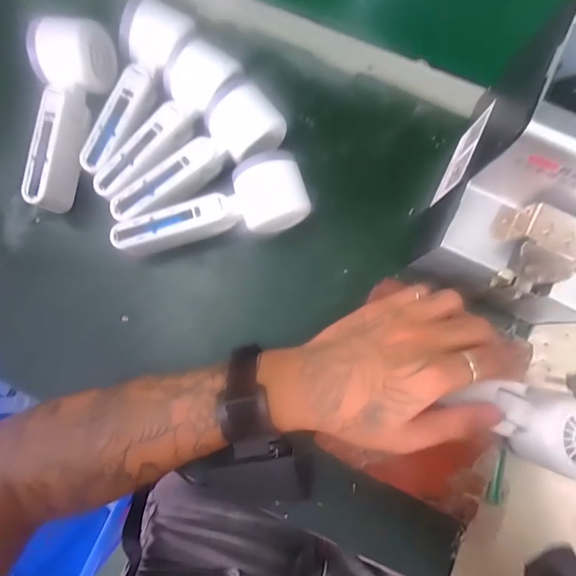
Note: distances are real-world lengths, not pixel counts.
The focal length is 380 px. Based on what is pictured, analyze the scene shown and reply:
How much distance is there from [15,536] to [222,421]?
0.145 m

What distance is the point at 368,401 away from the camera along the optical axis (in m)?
0.246

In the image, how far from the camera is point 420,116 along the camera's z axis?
0.371 meters

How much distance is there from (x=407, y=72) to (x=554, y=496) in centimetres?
40.1

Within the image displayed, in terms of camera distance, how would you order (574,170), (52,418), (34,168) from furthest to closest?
(34,168) > (52,418) > (574,170)

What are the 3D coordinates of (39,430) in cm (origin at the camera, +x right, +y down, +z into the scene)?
(-17.1, 9.8, 26.1)

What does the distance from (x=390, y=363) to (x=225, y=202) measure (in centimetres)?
18.2

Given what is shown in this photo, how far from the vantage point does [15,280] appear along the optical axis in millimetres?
352

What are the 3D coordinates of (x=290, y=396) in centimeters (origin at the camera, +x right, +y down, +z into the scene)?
(0.1, 7.3, 25.8)

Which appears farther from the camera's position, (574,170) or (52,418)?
(52,418)

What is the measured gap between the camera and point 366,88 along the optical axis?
37.1 centimetres

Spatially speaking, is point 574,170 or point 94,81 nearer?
point 574,170

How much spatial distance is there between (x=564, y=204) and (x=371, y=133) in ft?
0.585

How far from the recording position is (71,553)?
0.703 metres

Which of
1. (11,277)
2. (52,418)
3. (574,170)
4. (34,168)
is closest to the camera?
(574,170)

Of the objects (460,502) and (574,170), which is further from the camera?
(460,502)

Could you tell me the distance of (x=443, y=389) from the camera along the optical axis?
0.789ft

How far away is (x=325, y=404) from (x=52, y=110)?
0.322m

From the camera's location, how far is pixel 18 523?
0.781ft

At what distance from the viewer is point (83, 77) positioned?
12.56 inches

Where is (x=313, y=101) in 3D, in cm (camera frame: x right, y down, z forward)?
(2.5, -18.0, 36.6)

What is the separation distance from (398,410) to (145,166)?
27.5 cm

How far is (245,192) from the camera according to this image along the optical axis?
0.321 m
